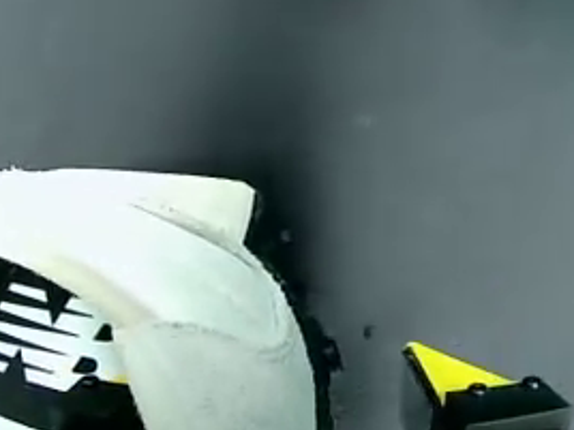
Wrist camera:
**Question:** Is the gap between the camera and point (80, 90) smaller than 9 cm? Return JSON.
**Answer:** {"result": false}

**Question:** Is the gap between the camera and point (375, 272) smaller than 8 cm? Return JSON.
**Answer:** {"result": false}

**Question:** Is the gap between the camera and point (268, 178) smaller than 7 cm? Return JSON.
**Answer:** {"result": false}

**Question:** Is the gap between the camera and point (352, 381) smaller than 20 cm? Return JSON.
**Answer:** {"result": true}

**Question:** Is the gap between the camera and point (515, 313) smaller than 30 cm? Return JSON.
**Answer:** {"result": true}

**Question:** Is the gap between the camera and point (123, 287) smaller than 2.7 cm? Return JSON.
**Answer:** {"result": false}

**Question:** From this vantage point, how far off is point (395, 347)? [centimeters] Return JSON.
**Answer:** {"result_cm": 16.4}

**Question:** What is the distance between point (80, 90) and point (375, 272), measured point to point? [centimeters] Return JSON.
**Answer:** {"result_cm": 12.4}

